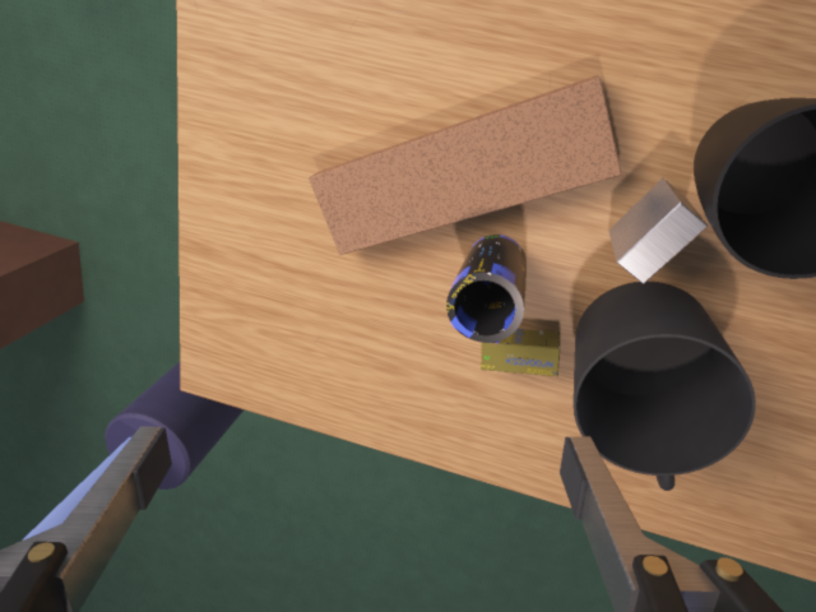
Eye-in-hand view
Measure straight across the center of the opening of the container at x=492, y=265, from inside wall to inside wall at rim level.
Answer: 3.6 cm
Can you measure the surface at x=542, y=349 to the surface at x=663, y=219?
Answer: 12.6 cm
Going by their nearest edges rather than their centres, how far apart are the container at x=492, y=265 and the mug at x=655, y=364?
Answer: 4.5 cm
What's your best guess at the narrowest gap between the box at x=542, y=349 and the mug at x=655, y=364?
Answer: 1.0 cm
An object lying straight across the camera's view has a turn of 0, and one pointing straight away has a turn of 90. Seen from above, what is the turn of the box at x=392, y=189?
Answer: 20°
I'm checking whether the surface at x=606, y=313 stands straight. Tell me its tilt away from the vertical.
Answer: 2°
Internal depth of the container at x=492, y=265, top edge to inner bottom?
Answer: 7.2 cm
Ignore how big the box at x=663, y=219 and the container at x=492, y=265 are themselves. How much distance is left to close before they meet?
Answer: 5.5 cm
